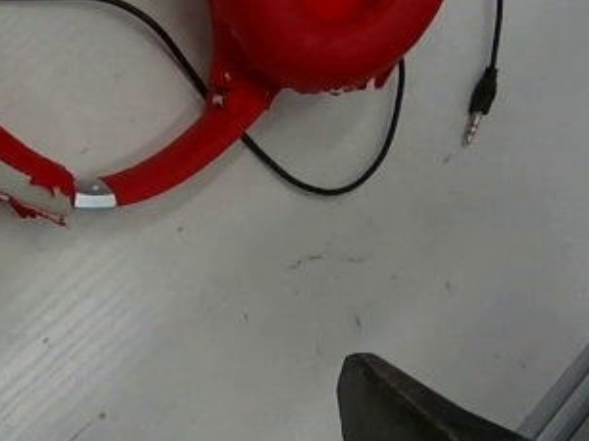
measured depth of pixel (440, 324): 34.4cm
which nearer pixel (353, 323) or pixel (403, 424): Pixel (403, 424)
pixel (463, 351) distance from lens: 35.2cm
estimated depth of pixel (142, 190): 24.5cm
pixel (463, 351) / pixel (353, 323) distance: 6.4cm
estimated depth of pixel (208, 313): 27.8cm
